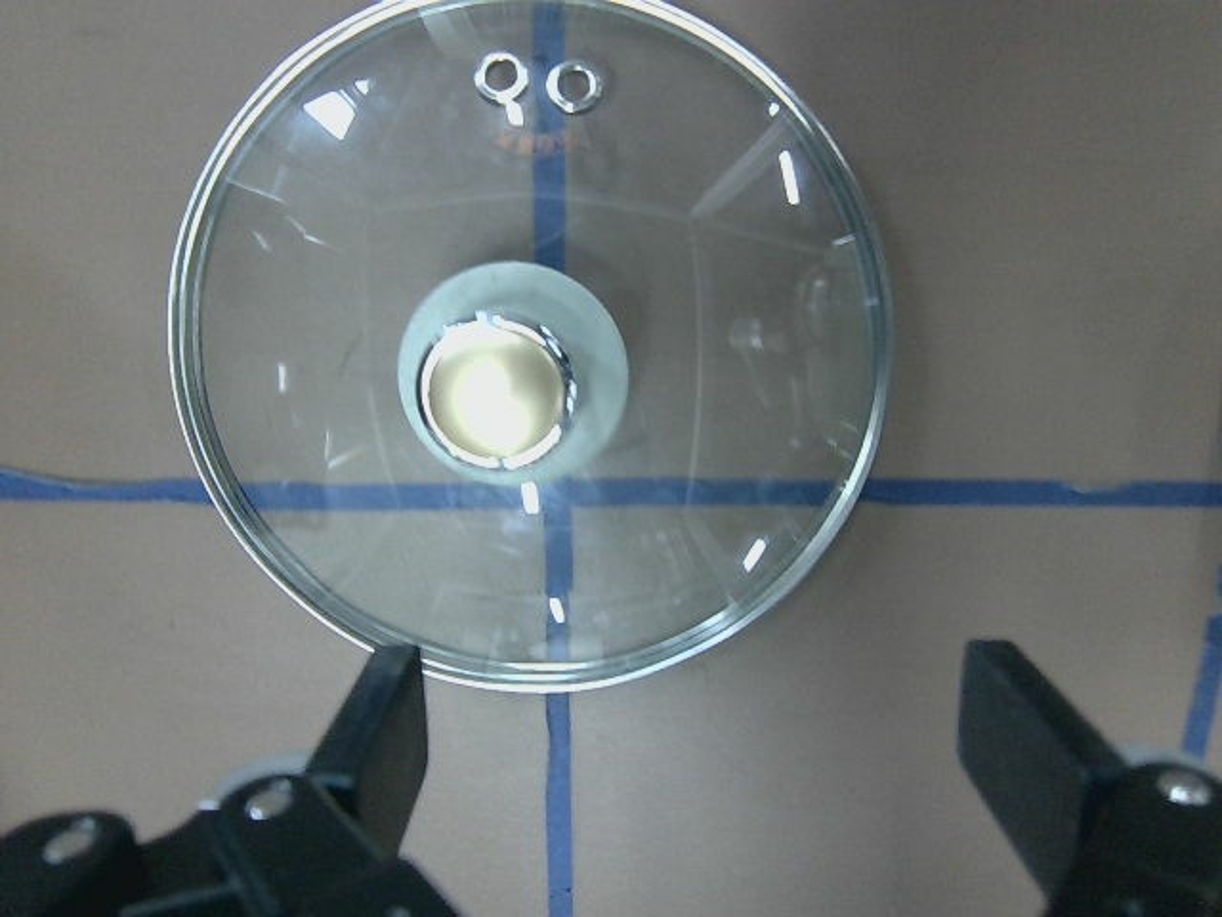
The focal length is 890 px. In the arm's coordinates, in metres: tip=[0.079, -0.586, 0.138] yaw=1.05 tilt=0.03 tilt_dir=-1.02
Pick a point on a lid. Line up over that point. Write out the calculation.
Lid: at (531, 319)
Going straight down, the gripper lands at: (676, 462)
Gap right in the picture: about -0.039 m
Gap up in the picture: about 0.055 m
Picture right, in the arm's axes = (cos(yaw), sin(yaw)) = (cos(1.05), sin(1.05)) = (0.498, 0.867)
Picture up, in the arm's axes = (-sin(yaw), cos(yaw)) = (-0.867, 0.498)
Move = gap right * picture right + gap up * picture up = -0.039 * (0.498, 0.867) + 0.055 * (-0.867, 0.498) = (-0.067, -0.006) m
Target = tip + move = (0.079, -0.586) + (-0.067, -0.006) = (0.012, -0.592) m
Distance to move = sqrt((-0.067)^2 + (-0.006)^2) = 0.067 m
Lined up to begin with (within 0.02 m)? 0.067 >= 0.02, so no
